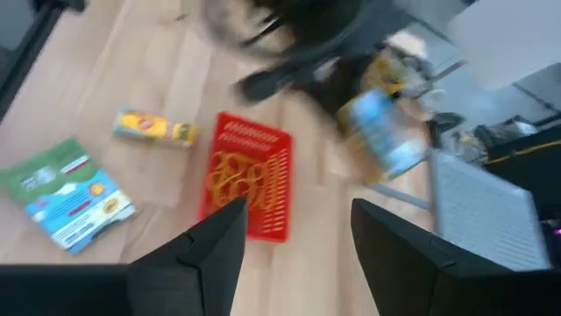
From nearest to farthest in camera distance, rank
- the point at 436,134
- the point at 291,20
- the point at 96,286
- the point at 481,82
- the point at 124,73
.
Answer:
the point at 96,286 → the point at 291,20 → the point at 124,73 → the point at 481,82 → the point at 436,134

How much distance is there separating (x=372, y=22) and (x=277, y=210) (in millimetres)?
252

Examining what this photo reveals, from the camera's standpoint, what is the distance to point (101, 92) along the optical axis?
0.361 metres

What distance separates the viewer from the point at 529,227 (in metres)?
0.430

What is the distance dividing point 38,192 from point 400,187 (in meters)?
0.556

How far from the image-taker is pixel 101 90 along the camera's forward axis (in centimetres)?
36.2

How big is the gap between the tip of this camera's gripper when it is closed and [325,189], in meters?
0.374

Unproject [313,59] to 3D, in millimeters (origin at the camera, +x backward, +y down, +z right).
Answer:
(-238, -84, 31)

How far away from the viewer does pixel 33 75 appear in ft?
1.092

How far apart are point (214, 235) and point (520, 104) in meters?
3.829

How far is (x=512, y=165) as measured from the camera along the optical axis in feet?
7.323

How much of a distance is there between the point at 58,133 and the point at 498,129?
10.559 feet

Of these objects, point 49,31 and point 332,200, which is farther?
point 332,200

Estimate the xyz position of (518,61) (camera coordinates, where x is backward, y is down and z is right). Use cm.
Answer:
(-46.0, -16.2, 39.5)

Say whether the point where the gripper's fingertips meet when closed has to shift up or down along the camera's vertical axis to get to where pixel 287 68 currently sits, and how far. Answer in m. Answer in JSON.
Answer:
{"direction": "up", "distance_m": 0.095}

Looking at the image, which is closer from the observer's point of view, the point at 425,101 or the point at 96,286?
the point at 96,286

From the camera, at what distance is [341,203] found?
0.480m

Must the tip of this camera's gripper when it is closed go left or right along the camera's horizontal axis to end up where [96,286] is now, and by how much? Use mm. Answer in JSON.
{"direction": "left", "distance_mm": 32}

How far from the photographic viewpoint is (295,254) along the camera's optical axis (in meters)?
0.410

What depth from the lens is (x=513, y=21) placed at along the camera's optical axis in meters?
0.447

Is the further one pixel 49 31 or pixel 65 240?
pixel 49 31

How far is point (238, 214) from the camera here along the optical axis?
8.8 cm

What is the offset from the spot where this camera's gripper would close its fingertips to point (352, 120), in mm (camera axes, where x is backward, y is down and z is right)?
(-149, -54, 58)

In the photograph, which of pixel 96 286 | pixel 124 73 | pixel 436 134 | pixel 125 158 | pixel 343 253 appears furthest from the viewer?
pixel 436 134

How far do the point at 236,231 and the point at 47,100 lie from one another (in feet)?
1.201

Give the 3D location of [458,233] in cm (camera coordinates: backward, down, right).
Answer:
(-34.8, 9.1, 22.3)

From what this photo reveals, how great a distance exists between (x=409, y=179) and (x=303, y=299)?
0.340 meters
